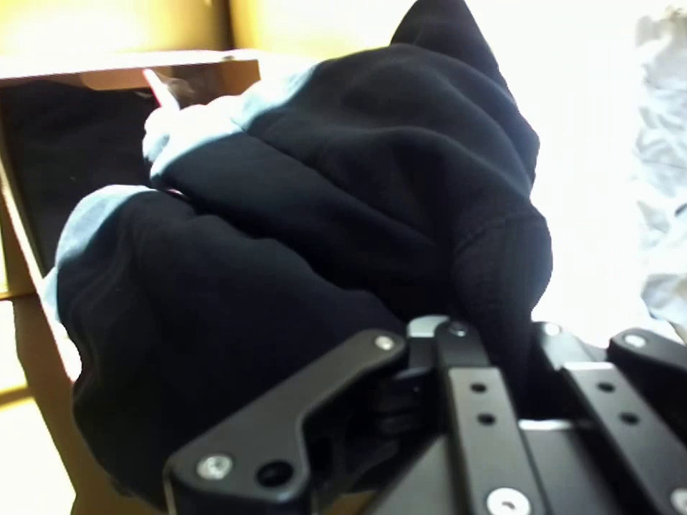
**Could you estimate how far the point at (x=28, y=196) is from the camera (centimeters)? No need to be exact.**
Roughly 80 cm

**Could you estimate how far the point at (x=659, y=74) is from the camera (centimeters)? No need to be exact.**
Roughly 109 cm

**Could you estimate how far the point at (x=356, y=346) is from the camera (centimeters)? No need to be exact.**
Roughly 12 cm

